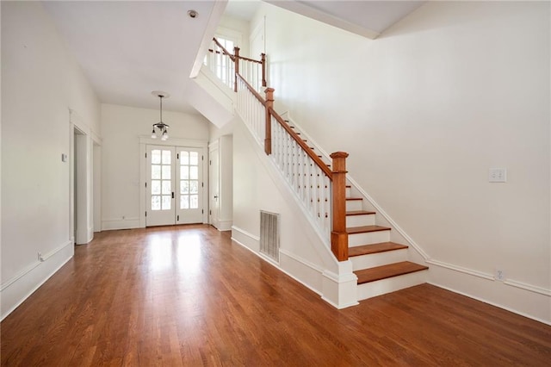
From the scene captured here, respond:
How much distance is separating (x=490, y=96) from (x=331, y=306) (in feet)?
7.81

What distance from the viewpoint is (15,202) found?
2.29 metres

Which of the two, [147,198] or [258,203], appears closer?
[258,203]

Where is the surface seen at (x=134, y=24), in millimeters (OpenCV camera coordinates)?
(-1704, -1923, 3059)

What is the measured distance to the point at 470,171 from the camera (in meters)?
2.43

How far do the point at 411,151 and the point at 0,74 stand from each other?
398 cm

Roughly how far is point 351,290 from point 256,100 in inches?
121

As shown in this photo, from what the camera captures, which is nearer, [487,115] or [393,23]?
[487,115]

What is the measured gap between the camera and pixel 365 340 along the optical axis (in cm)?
178

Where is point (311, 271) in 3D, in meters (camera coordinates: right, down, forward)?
(0.39, 0.95, 2.72)

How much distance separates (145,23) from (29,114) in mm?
1610

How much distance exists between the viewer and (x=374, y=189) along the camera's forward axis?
3406mm

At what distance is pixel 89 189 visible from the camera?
487 centimetres

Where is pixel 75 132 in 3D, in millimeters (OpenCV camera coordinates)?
(-3565, -912, 4500)

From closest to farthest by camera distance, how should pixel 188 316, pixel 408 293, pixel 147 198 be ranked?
pixel 188 316, pixel 408 293, pixel 147 198

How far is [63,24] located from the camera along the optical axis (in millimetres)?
3072

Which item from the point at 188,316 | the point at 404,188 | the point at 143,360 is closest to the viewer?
the point at 143,360

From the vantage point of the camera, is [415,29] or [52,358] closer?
[52,358]

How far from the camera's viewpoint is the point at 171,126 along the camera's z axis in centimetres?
695

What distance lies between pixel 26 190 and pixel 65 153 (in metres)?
1.27

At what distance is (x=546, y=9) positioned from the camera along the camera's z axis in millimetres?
1967

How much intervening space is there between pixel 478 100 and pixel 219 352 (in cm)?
304

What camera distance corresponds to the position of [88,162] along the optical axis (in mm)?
4746
